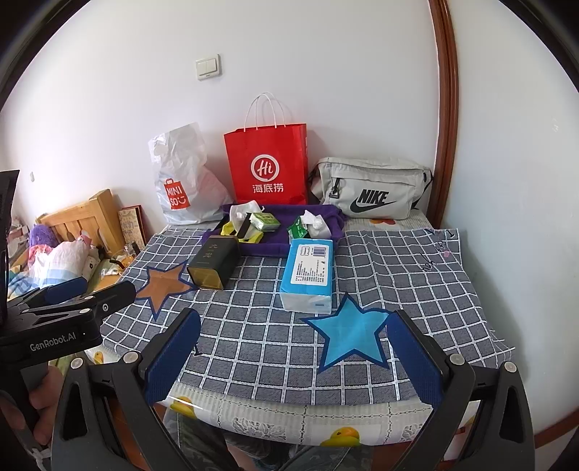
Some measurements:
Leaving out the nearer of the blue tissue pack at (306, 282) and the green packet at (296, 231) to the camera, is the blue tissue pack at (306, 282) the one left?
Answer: no
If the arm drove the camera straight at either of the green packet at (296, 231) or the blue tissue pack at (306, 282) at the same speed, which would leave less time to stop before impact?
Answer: the blue tissue pack
